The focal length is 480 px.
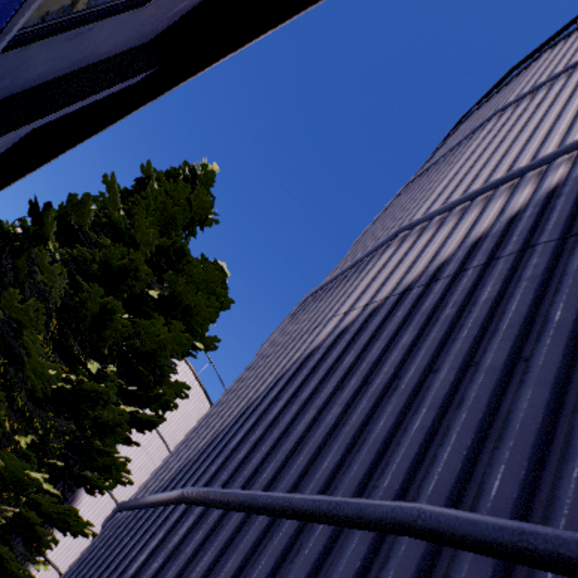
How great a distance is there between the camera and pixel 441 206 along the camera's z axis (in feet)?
14.3

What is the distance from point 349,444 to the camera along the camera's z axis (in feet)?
6.82

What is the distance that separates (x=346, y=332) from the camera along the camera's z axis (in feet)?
10.7

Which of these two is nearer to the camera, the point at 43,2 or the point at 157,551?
the point at 157,551

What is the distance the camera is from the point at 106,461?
12951 millimetres

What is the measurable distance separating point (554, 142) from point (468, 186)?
0.68 meters

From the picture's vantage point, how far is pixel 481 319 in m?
2.36

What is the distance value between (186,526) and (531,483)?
1581mm

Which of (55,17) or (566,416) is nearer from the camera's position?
(566,416)

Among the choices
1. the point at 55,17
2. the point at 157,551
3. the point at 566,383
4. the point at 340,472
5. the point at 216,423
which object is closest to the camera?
the point at 566,383

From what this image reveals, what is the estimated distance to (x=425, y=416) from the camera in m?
1.95

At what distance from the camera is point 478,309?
247 cm

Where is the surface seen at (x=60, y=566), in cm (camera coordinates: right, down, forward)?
(-841, 1025, 1562)

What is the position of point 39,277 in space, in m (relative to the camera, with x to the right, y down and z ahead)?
(-5.80, -0.25, 10.31)

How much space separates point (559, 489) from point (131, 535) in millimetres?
2362

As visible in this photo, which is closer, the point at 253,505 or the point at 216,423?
the point at 253,505

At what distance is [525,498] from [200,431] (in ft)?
9.47

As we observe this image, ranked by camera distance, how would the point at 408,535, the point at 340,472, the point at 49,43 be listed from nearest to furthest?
the point at 408,535
the point at 340,472
the point at 49,43

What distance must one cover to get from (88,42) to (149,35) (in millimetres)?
2542

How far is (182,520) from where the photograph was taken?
234 centimetres

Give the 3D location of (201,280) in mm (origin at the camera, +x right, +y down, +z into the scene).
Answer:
(-3319, -238, 17375)

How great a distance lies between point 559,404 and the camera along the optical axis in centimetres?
168

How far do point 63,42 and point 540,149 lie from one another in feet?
19.4
